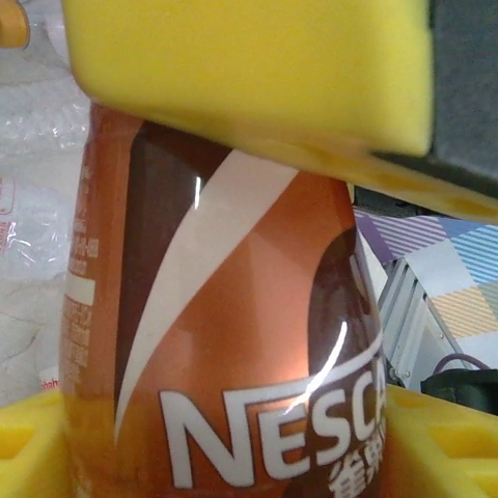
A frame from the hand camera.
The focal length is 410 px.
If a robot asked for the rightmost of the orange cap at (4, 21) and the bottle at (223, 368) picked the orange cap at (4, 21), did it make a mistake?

Yes.

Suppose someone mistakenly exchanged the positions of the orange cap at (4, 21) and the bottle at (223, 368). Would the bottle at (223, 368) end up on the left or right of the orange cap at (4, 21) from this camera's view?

Left.

